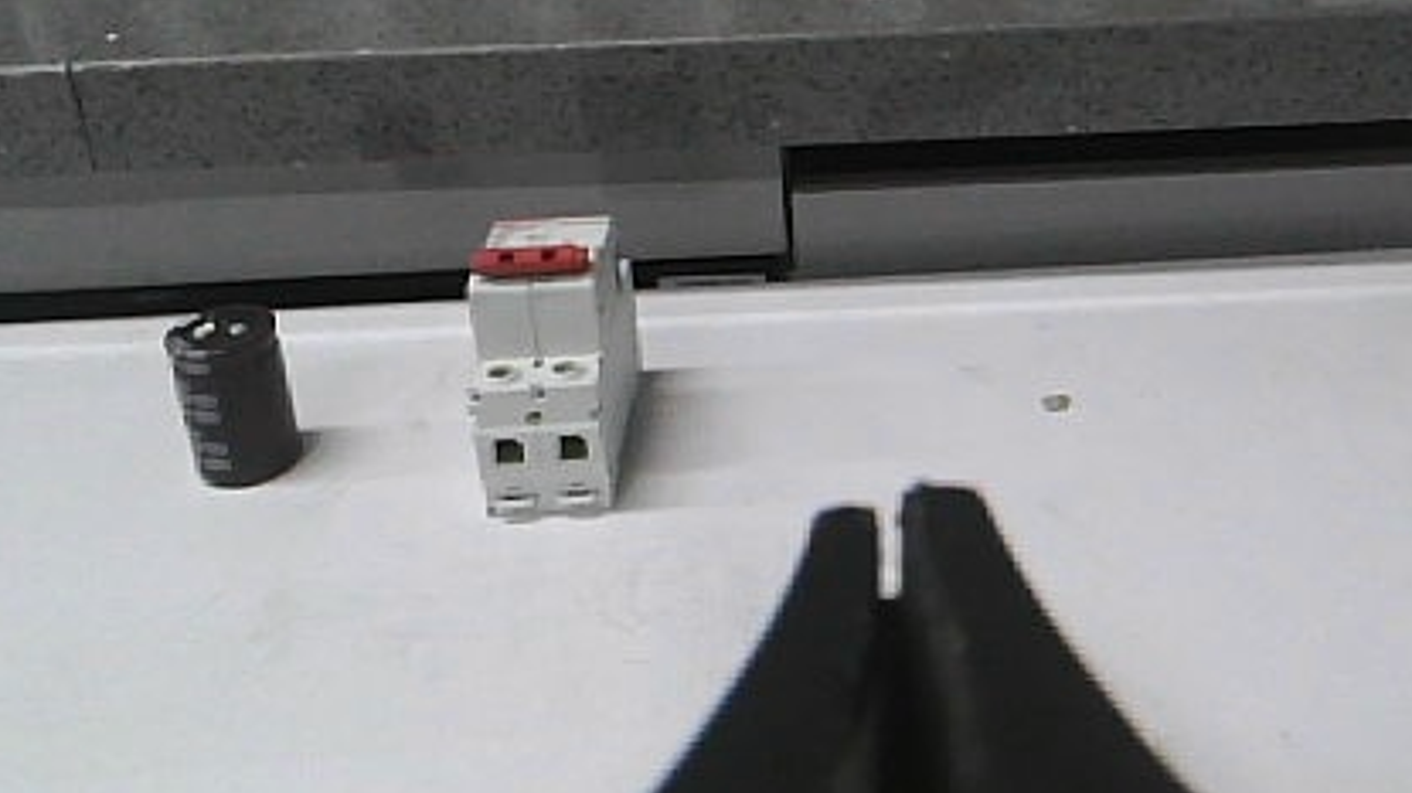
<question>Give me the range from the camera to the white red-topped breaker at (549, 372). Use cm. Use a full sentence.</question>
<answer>The white red-topped breaker at (549, 372) appears at a camera distance of 45.5 cm.</answer>
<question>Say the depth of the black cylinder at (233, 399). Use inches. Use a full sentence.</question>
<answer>The black cylinder at (233, 399) appears at a camera distance of 18.9 in.</answer>
